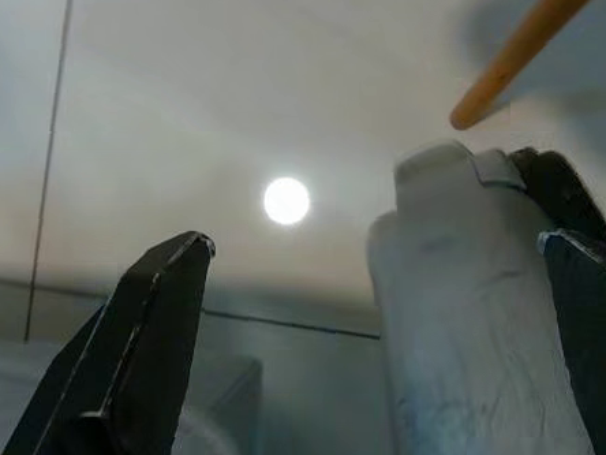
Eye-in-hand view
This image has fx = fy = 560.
the wooden chair leg at pixel <553, 7> depth from viewpoint - 31.6 centimetres
distant one of the spot at pixel <135, 290>, the spot at pixel <352, 137> - the spot at pixel <352, 137>
Euclidean the spot at pixel <135, 290>–the wooden chair leg at pixel <553, 7> - 32.1 centimetres
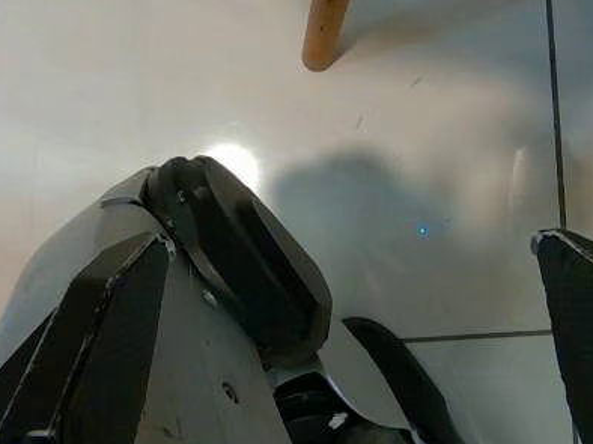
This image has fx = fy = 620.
the spot at pixel <395, 112> depth from viewpoint - 49.6 centimetres
distant one of the spot at pixel <432, 407>, the spot at pixel <581, 294> - the spot at pixel <432, 407>
Euclidean the spot at pixel <518, 42>–the spot at pixel <395, 112> - 11.3 centimetres
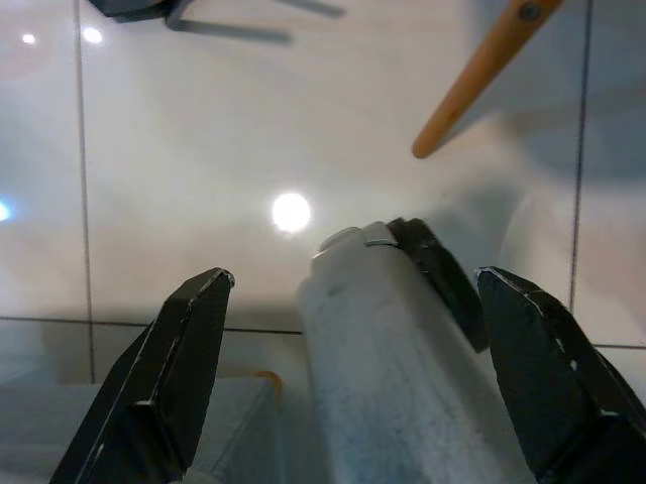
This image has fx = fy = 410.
the spot at pixel <595, 110> depth from viewpoint - 46.0 centimetres
distant one of the spot at pixel <181, 444>, the spot at pixel <408, 100> - the spot at pixel <408, 100>
Euclidean the spot at pixel <325, 108>–the spot at pixel <595, 110> - 30.8 centimetres
